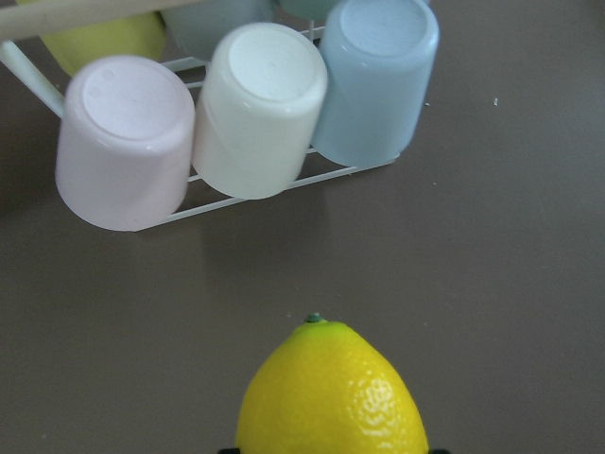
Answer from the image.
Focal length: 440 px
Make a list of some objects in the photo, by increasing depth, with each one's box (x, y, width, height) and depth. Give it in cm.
white wire cup rack: [0, 0, 394, 225]; 19.5 cm
white plastic cup: [56, 56, 139, 175]; 20.0 cm
white plastic cup: [193, 24, 134, 175]; 20.7 cm
white plastic cup: [312, 0, 127, 167]; 21.6 cm
yellow plastic cup: [41, 12, 125, 65]; 27.5 cm
white plastic cup: [162, 0, 113, 61]; 27.8 cm

